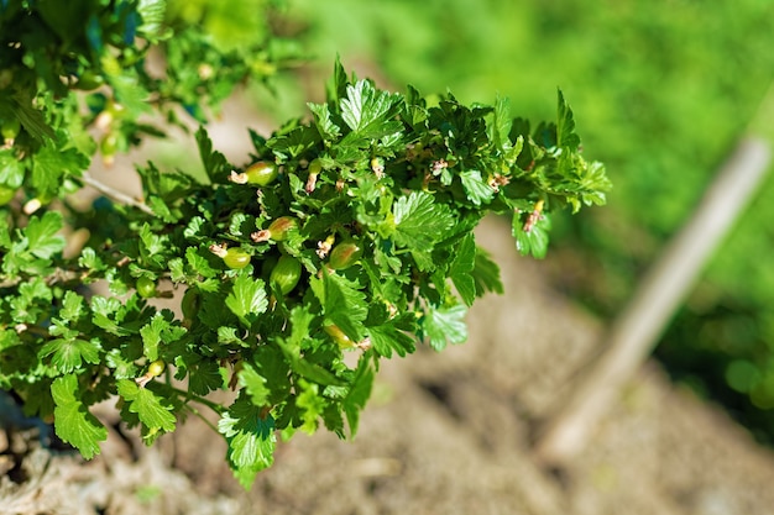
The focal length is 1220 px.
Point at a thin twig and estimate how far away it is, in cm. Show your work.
Position in the image: (116, 194)
Edges: (83, 177), (155, 214)
Size in pixels = √((155 − 83)² + (214 − 177)²) = 81 px
Real size ≈ 4.2 cm
Depth = focal length × real size / size in pixels = 1220 × 4.2 / 81 = 63.3 cm
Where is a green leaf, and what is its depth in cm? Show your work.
Position in the image: (247, 440)
Edges: (242, 397), (249, 488)
Size in pixels = √((249 − 242)² + (488 − 397)²) = 91 px
Real size ≈ 3.9 cm
Depth = focal length × real size / size in pixels = 1220 × 3.9 / 91 = 52.3 cm
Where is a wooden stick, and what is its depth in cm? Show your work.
Position in the image: (653, 304)
Edges: (547, 464), (762, 141)
Size in pixels = √((762 − 547)² + (464 − 141)²) = 388 px
Real size ≈ 34.7 cm
Depth = focal length × real size / size in pixels = 1220 × 34.7 / 388 = 109.1 cm
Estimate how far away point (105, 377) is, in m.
0.571
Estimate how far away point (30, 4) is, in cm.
51.4
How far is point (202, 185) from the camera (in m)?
0.586
